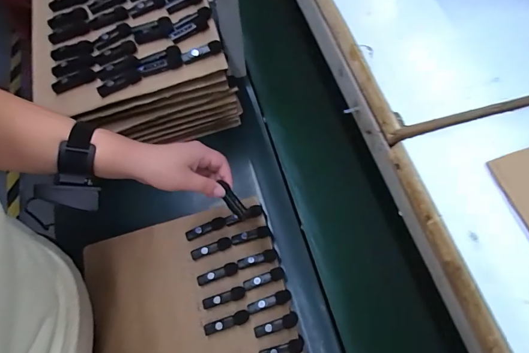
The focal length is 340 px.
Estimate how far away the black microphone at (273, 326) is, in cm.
52.0
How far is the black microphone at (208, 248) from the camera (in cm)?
56.5
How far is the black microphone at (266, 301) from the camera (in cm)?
53.5
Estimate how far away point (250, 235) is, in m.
0.58
